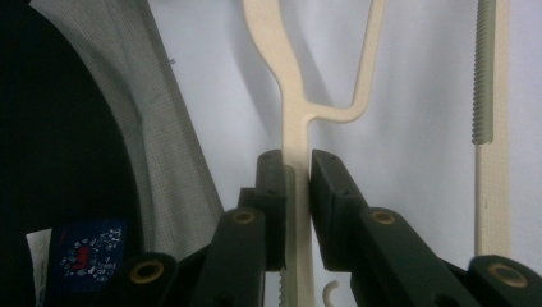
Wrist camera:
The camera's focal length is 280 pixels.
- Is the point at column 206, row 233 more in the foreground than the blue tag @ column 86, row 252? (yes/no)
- No
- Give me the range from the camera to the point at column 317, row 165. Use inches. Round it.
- I'd say 3 inches.
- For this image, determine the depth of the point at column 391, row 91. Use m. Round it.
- 0.15 metres from the camera.
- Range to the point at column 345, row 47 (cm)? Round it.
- It's roughly 15 centimetres from the lens.
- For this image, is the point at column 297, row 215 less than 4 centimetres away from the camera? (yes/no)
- No
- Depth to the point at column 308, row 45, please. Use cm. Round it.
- Close to 16 centimetres.
